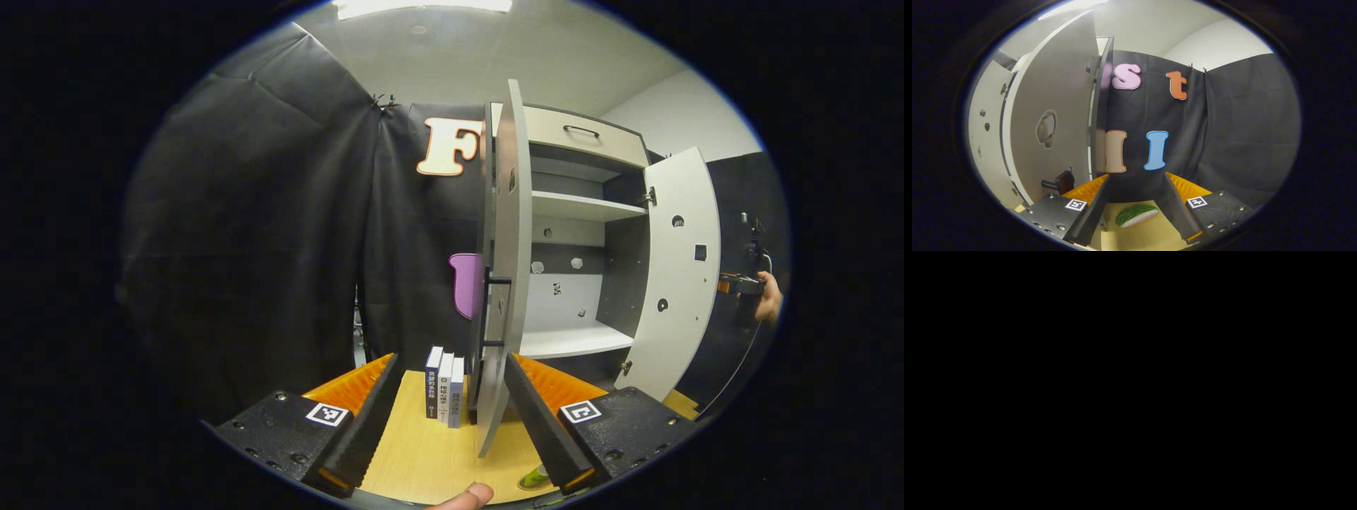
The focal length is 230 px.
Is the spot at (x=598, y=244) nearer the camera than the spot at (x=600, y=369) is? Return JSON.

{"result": false}

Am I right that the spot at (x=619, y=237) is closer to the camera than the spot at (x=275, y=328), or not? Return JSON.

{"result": false}

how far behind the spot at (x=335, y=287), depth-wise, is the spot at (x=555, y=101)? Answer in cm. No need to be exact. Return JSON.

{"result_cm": 83}

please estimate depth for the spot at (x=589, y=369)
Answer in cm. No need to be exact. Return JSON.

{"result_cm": 61}

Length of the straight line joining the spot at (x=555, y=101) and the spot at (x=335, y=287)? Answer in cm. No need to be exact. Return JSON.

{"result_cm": 233}

